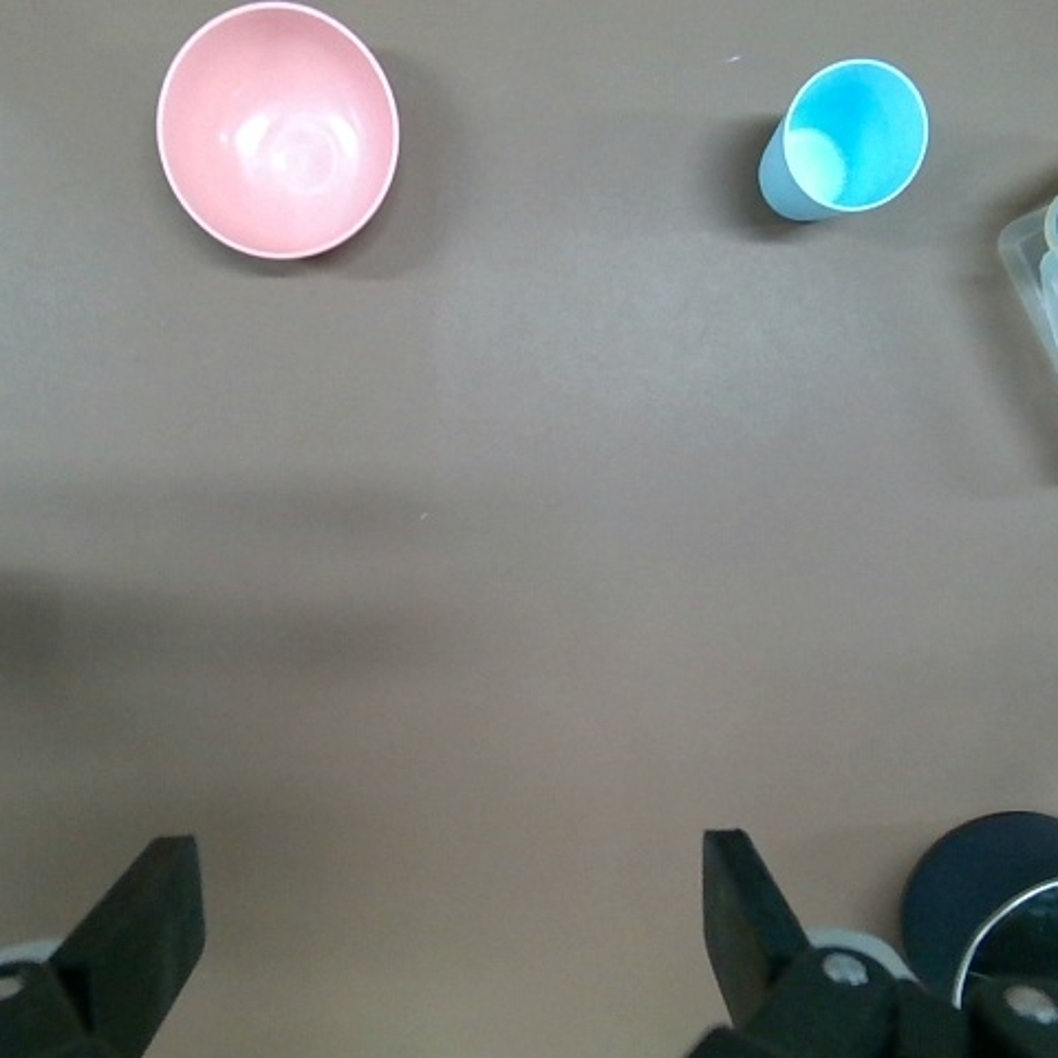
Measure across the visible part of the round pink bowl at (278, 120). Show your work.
Physical size ≈ 13.4 cm
Edge pixels: (157, 130), (397, 130)
Size in pixels = 397 - 157 = 240 px
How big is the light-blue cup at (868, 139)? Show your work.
Physical size ≈ 8.0 cm
Edge pixels: (772, 139), (926, 139)
Size in pixels = 926 - 772 = 154 px
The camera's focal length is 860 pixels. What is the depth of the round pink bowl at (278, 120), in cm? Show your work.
Distance from the camera = focal length × physical size / size in pixels = 860 × 13.4 / 240 = 48.0 cm
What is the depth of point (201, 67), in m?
0.475
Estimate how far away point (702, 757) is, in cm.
59.4
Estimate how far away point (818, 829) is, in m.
0.603
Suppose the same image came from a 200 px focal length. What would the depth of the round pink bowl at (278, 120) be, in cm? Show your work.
Distance from the camera = focal length × physical size / size in pixels = 200 × 13.4 / 240 = 11.2 cm
